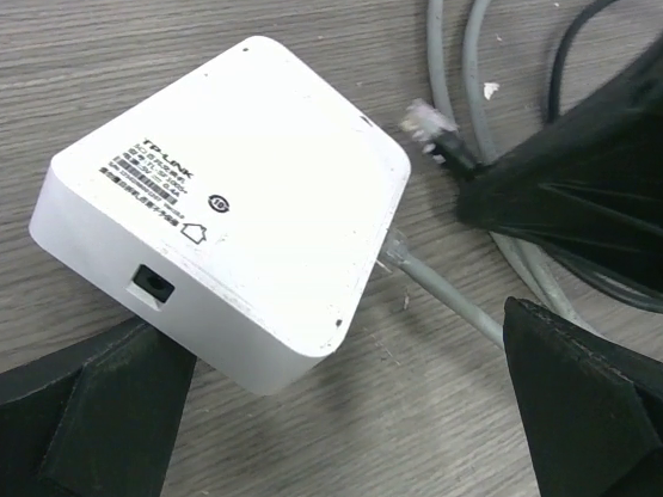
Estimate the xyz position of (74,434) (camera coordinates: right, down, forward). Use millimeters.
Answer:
(-42, 31, 87)

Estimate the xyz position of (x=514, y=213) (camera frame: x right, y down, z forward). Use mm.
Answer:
(64, -12, 177)

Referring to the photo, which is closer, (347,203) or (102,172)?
(102,172)

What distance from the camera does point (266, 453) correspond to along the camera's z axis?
0.170 m

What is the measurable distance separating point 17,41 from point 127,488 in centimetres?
14.3

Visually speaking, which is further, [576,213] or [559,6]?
[559,6]

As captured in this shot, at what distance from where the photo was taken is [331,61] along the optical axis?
203 millimetres

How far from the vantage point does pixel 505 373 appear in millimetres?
204

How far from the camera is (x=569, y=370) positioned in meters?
0.102

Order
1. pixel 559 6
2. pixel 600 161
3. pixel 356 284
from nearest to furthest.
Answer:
1. pixel 356 284
2. pixel 600 161
3. pixel 559 6

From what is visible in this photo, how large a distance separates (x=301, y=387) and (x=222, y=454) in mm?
33

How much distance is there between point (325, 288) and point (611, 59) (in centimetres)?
22.3

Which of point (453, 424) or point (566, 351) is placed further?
point (453, 424)

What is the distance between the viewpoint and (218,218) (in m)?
0.116

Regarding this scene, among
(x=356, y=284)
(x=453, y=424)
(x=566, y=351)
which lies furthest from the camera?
(x=453, y=424)

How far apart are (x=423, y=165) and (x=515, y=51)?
7.9 centimetres

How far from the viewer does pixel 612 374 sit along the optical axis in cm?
8.7

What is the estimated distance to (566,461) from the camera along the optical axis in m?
0.104

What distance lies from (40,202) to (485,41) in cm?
19.6

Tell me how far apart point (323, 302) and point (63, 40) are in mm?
130

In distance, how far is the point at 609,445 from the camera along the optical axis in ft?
0.281

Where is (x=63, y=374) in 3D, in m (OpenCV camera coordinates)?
(-0.046, 0.022, 0.090)

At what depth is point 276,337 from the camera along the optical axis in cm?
10.7
